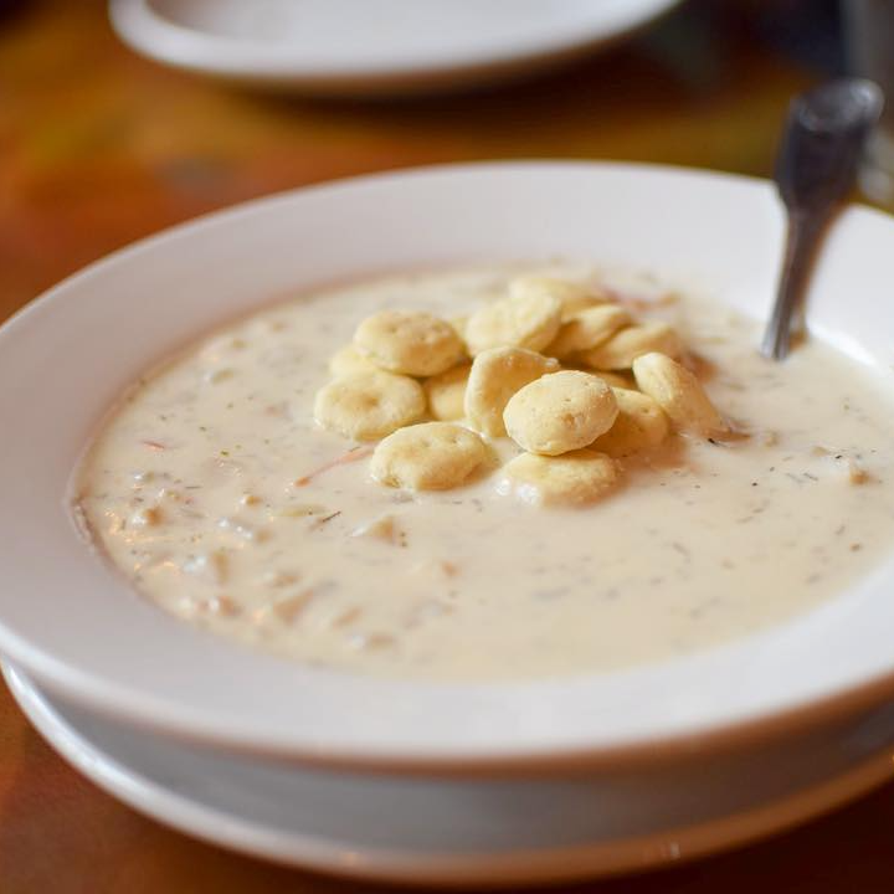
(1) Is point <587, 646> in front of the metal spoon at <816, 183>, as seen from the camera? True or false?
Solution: True
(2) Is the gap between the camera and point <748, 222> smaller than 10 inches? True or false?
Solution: False
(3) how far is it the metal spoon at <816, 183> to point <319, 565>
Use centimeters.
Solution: 21.0
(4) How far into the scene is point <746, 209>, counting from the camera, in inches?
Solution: 23.4
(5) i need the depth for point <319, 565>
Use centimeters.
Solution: 46.7
